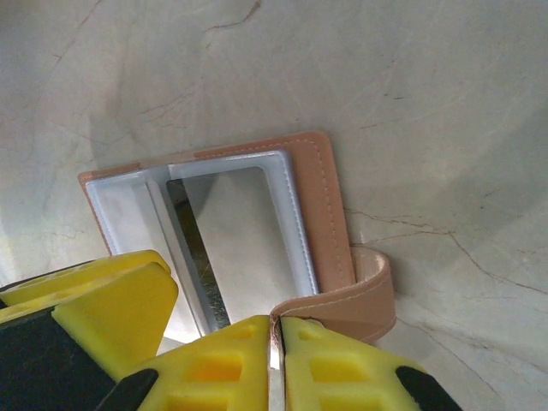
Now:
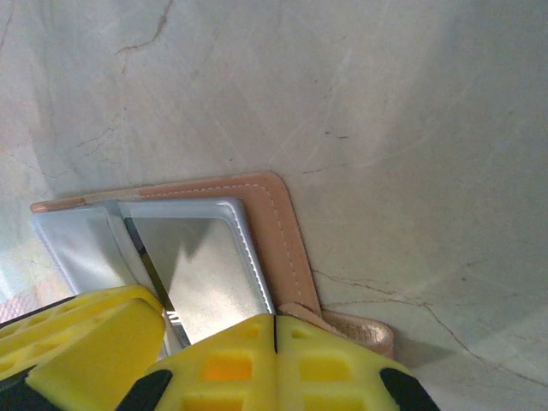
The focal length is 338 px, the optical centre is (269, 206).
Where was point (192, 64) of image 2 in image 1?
[276, 41]
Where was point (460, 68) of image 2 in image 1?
[492, 46]
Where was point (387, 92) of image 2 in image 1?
[437, 63]
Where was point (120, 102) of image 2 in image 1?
[198, 72]
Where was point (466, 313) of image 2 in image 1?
[482, 236]
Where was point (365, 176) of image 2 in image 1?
[412, 129]
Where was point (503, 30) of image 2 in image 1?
[525, 19]
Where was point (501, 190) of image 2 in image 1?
[515, 134]
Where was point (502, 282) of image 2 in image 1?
[511, 207]
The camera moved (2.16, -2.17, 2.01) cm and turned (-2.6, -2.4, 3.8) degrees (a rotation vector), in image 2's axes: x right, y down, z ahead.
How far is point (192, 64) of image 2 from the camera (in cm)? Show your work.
In image 1: (276, 41)
Lens distortion: small
Without the rotation = (276, 41) rotated by (2.6, 2.4, -3.8) degrees = (279, 21)
Parallax in x = 279 − 192 = 87 px
Pixels from centre = 279 − 269 = 10 px
Depth = (focal length × move right − pixels from centre × move ahead) / parallax = (338 × 2.16 − 10 × 2.01) / 87 = (730.08 − 20.1) / 87 = 709.98 / 87 = 8.2 cm
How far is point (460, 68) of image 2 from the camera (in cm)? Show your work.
In image 1: (492, 46)
Lens distortion: small
Without the rotation = (492, 46) rotated by (2.6, 2.4, -3.8) degrees = (506, 6)
Parallax in y = 6 − 68 = -62 px
Pixels from centre = 6 − 206 = -200 px
Depth = (focal length × move down − pixels from centre × move ahead) / parallax = (338 × (-2.17) − (-200) × 2.01) / (-62) = (-733.46 − (-402)) / (-62) = -331.46 / (-62) = 5.3 cm
